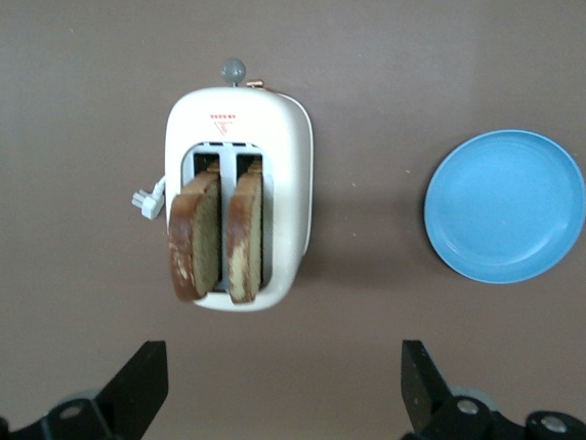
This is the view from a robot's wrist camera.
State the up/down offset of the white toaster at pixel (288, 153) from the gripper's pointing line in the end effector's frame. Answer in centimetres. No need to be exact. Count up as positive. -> 9
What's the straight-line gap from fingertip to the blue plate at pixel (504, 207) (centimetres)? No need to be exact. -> 44
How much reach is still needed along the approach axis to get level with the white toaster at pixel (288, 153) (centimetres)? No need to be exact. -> 22
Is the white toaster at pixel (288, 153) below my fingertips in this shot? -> no
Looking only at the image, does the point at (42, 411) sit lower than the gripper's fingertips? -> yes
